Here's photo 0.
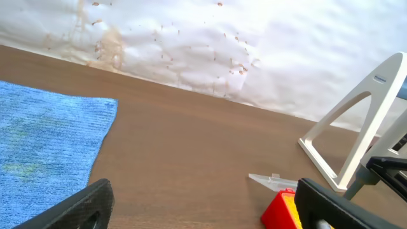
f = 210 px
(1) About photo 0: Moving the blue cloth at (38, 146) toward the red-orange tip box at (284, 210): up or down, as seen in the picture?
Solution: Down.
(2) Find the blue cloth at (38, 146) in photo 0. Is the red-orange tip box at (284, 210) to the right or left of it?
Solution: Right.
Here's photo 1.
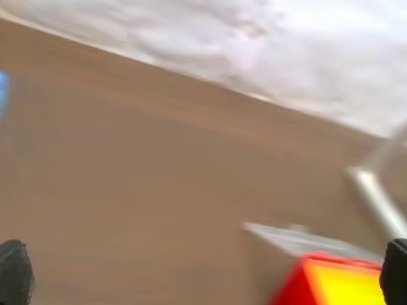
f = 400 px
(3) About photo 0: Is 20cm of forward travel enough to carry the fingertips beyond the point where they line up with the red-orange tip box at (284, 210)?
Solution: Yes.
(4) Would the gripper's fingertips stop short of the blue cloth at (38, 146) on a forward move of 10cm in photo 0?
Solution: Yes.
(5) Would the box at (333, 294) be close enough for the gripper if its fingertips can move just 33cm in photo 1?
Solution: Yes.
